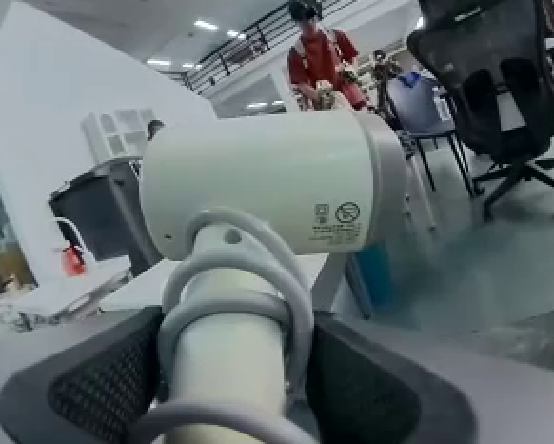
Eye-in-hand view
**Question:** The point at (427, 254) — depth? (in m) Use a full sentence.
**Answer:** The depth of the point at (427, 254) is 1.30m.

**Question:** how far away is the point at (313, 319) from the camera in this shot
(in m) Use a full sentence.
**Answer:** The point at (313, 319) is at a depth of 0.10m.

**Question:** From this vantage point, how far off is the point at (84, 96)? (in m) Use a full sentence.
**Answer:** The image puts the point at (84, 96) at a depth of 2.47m.

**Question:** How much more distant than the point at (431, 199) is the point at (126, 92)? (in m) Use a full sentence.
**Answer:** Along the optical axis, the point at (126, 92) lies beyond the point at (431, 199) by 1.22m.

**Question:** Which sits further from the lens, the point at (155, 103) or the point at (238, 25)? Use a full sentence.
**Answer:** Looking at the point at (238, 25) and the point at (155, 103), the one further back is the point at (238, 25).

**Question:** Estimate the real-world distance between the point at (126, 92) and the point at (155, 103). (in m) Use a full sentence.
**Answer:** The 3D distance between the point at (126, 92) and the point at (155, 103) comes to 0.48m.

